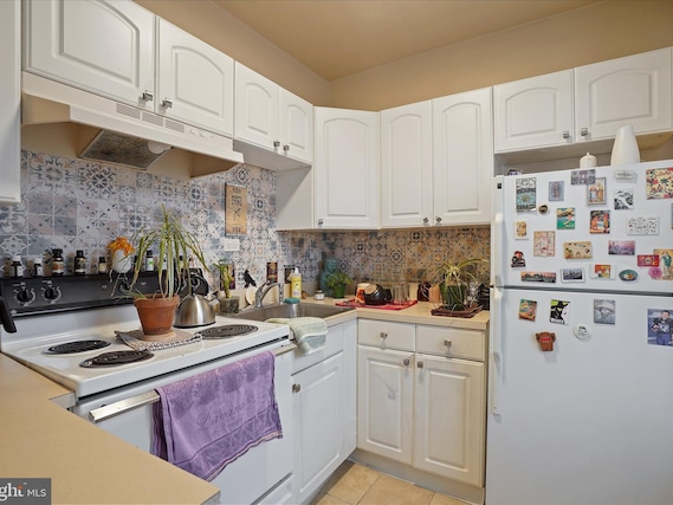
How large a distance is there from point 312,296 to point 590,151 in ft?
6.26

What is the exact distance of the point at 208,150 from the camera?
1435 mm

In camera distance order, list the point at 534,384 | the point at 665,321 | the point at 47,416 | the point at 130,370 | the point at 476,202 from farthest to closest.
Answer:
the point at 476,202 → the point at 534,384 → the point at 665,321 → the point at 130,370 → the point at 47,416

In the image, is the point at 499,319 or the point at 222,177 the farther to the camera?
the point at 222,177

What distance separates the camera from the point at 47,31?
1.12 meters

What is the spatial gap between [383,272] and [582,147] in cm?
140

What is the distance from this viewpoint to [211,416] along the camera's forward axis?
1.12 meters

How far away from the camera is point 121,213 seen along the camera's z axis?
5.16 ft

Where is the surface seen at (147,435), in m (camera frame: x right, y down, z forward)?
(-0.51, 0.50, 0.98)

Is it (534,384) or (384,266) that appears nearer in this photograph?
(534,384)

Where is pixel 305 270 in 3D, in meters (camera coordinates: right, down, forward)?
(-0.22, 0.13, 2.60)

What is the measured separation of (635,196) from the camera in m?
1.32

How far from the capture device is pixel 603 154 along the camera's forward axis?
1862mm

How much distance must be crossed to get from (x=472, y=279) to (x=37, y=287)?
2.02m

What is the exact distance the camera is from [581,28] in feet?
6.49

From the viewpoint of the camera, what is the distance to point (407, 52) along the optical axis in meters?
2.46

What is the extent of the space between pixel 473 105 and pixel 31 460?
7.21 ft

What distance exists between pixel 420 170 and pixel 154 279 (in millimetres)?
1552

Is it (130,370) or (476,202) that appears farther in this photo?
(476,202)

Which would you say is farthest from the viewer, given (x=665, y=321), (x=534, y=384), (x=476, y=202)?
(x=476, y=202)

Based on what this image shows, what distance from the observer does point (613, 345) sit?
1355 millimetres

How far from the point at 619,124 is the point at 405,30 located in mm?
1318

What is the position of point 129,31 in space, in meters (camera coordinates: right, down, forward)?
(-0.75, -0.80, 1.31)
